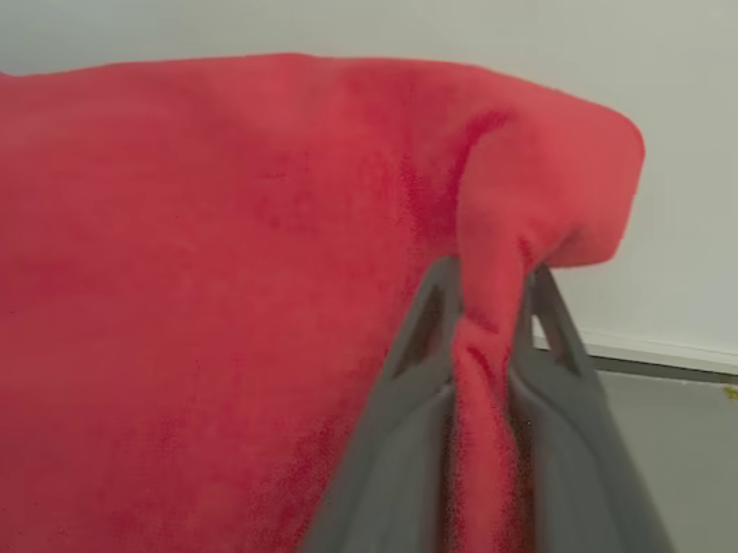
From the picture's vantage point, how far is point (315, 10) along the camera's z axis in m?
0.38

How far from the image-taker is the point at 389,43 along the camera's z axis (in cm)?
39.4

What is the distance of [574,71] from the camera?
0.40 metres

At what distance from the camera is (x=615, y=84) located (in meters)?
0.41

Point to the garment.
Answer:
(40, 373)

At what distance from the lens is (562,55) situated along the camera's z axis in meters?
0.40

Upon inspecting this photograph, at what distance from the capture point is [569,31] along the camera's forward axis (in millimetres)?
381
